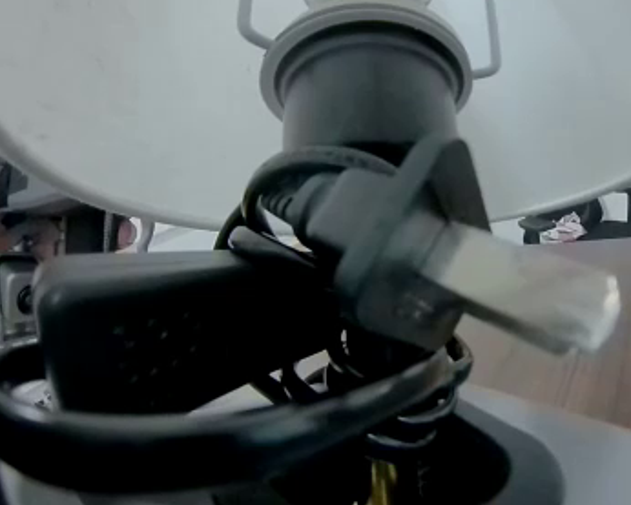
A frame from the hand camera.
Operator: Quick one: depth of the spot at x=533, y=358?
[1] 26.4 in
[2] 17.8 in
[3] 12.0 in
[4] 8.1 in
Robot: [4]
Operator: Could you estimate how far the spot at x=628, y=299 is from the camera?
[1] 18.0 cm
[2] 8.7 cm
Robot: [1]
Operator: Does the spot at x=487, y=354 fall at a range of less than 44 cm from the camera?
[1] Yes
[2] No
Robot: [1]
